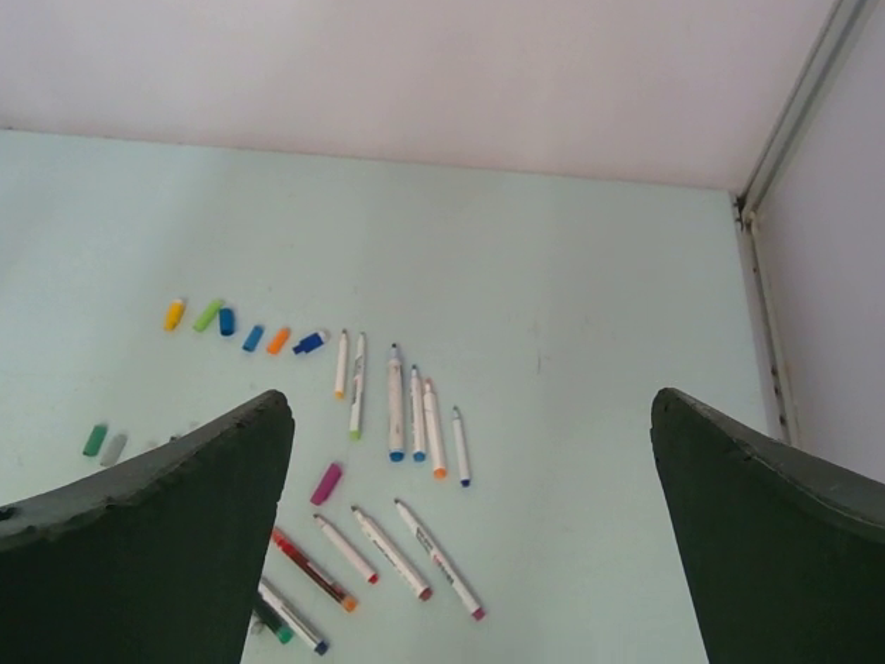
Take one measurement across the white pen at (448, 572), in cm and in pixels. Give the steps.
Physical size ~ 13.2 cm
Opposite edges: (397, 499), (481, 618)
Size in the image = sqrt((481 - 397)**2 + (618 - 499)**2) = 146 px
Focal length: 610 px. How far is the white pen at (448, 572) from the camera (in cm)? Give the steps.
Depth = focal length * physical size / size in the image = 610 * 13.2 / 146 = 55.2 cm
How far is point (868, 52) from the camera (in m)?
0.602
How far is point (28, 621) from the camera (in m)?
0.063
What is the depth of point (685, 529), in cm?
12.5
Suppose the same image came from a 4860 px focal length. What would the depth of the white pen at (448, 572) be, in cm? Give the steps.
Depth = focal length * physical size / size in the image = 4860 * 13.2 / 146 = 439.4 cm
